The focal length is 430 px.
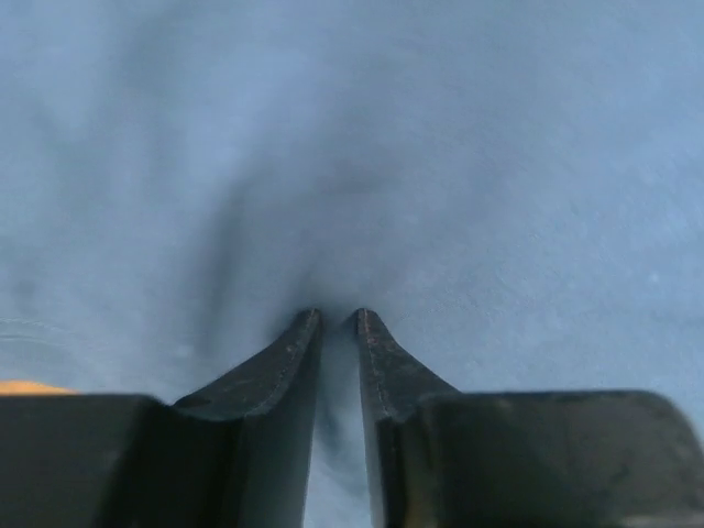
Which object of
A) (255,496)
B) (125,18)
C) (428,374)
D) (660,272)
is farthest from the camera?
(660,272)

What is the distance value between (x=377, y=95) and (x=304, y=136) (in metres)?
0.024

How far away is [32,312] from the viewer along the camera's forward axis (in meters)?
0.153

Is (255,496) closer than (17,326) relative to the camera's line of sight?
Yes

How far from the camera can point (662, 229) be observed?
0.133 m

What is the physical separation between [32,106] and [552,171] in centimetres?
15.5

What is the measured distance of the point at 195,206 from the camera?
5.32 inches

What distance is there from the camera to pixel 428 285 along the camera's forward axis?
0.142 meters

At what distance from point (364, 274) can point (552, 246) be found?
6.0 centimetres

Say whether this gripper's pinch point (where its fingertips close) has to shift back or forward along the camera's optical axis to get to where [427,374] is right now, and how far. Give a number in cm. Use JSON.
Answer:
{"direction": "back", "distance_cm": 6.2}

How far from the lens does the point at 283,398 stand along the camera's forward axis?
0.258ft

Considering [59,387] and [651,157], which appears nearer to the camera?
[651,157]

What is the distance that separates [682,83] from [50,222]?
197 millimetres

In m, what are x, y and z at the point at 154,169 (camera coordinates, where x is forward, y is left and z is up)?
(0.132, 0.062, 0.031)

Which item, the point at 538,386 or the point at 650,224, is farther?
the point at 538,386

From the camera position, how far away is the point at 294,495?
0.309ft

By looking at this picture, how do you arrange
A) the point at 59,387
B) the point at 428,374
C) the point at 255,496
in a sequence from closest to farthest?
the point at 255,496, the point at 428,374, the point at 59,387

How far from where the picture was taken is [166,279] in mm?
146

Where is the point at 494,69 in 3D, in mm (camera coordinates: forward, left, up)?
(120, -39, 56)

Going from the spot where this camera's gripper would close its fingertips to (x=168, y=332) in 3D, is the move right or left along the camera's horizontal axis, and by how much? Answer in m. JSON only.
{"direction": "left", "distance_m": 0.061}

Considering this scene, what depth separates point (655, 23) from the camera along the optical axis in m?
0.115

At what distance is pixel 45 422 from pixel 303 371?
0.075m

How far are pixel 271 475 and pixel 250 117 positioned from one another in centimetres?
9.7

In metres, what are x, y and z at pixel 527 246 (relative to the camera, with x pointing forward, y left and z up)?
(0.136, -0.055, 0.007)

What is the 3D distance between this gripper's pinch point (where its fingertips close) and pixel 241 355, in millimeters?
38

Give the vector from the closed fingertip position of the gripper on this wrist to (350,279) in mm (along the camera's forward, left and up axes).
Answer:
(-9, -4, 13)

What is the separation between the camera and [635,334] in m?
0.148
